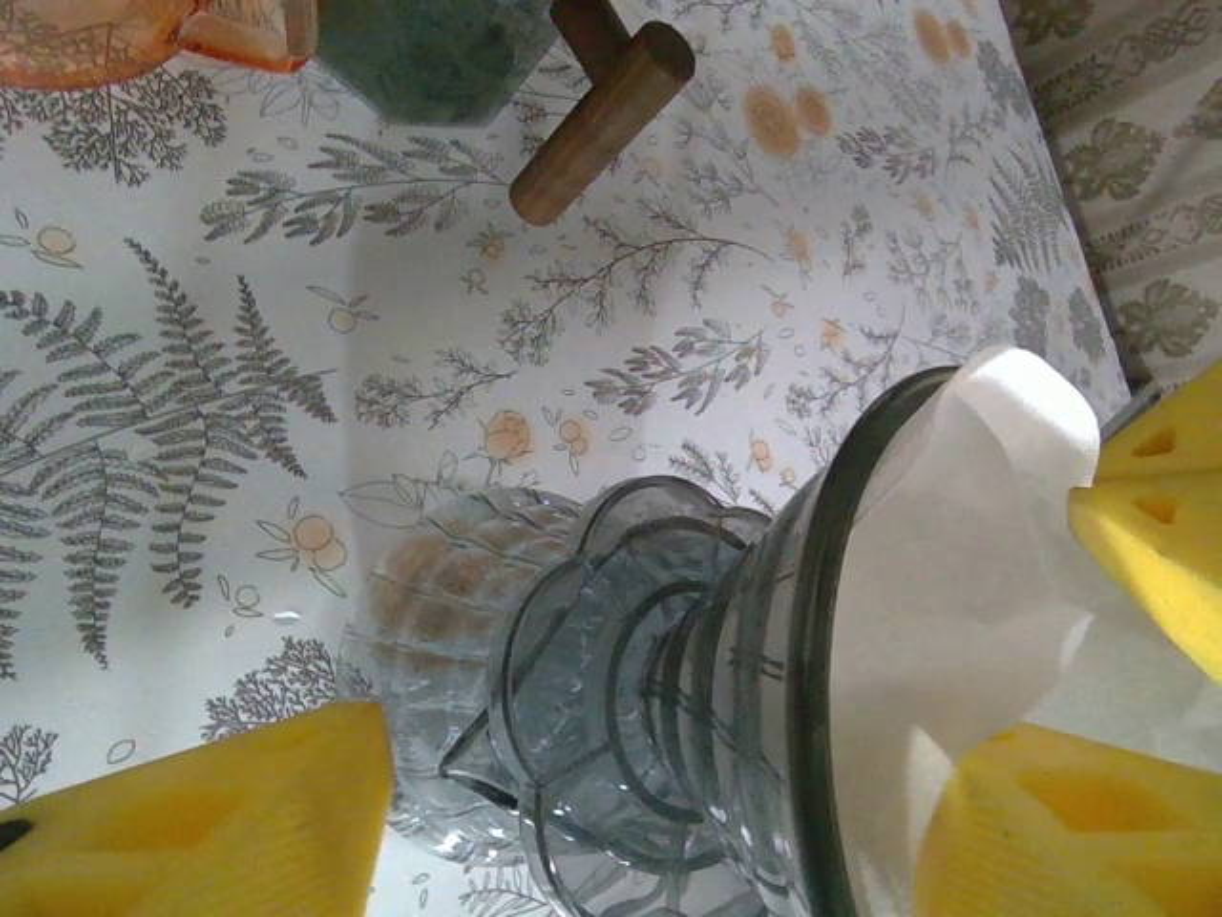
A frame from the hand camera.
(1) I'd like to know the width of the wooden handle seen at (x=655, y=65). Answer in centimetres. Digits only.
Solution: 1.8
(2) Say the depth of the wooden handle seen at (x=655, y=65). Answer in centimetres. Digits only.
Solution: 20.1
